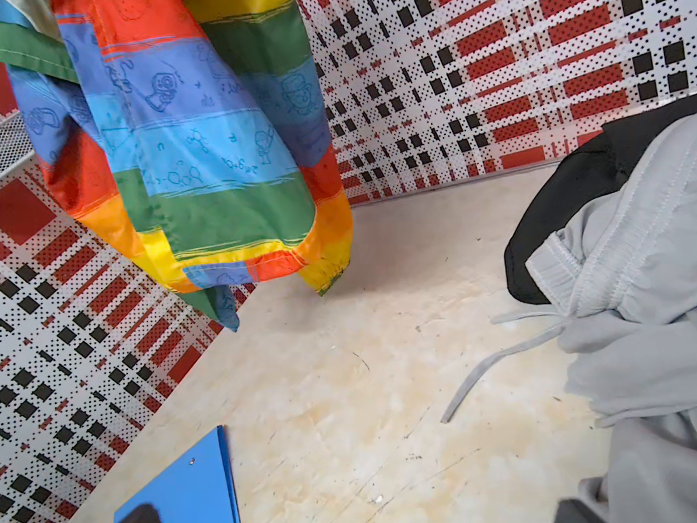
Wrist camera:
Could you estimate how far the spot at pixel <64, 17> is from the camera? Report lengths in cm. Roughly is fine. 32 cm
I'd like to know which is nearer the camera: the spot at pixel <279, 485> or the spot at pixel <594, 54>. the spot at pixel <279, 485>
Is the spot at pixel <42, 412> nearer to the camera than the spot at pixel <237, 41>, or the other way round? the spot at pixel <237, 41>
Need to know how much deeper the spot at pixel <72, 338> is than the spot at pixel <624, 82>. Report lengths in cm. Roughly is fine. 17 cm
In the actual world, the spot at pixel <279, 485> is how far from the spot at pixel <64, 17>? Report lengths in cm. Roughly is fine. 42 cm
